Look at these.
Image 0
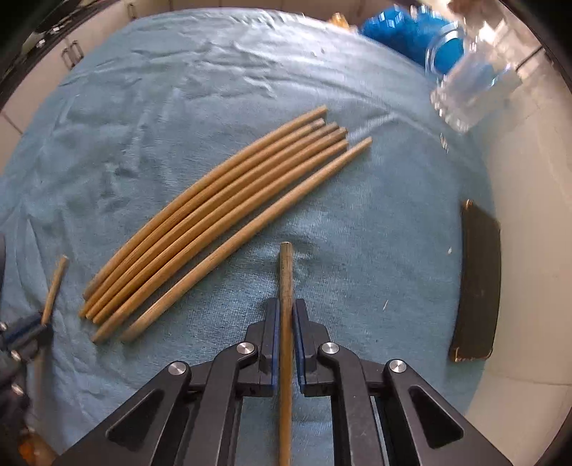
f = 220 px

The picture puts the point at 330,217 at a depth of 146 millimetres.
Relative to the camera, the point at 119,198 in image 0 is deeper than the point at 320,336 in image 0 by 39 millimetres.
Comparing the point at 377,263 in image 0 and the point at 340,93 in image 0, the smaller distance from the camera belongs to the point at 377,263 in image 0.
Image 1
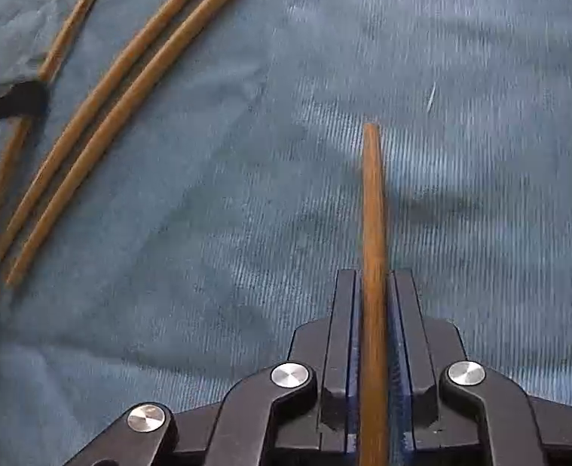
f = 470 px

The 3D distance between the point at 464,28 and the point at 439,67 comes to 18 millimetres.
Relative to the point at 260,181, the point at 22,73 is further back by 75 millimetres.
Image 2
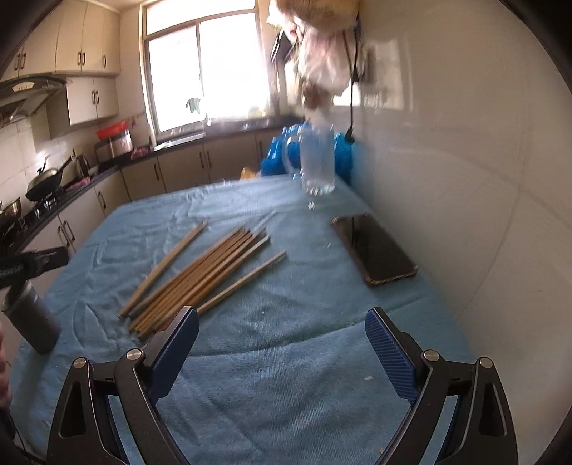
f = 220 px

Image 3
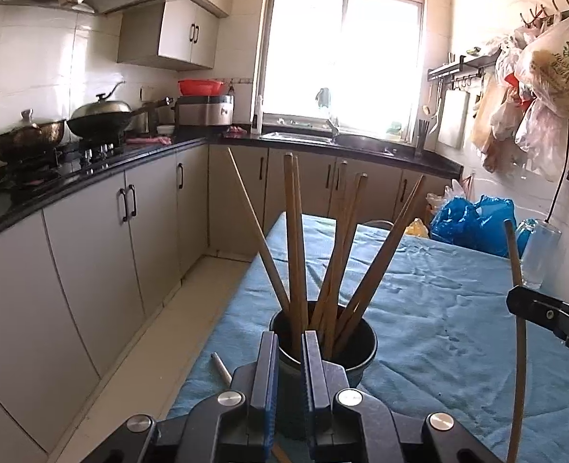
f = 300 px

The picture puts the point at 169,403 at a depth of 888 millimetres.
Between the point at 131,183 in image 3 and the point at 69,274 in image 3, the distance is 420 millimetres.
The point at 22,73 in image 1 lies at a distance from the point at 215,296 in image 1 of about 189 millimetres.
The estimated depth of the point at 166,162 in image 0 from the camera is 137 millimetres.
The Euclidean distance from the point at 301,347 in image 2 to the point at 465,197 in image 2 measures 337 millimetres.
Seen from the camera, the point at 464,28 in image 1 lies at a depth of 141 millimetres.
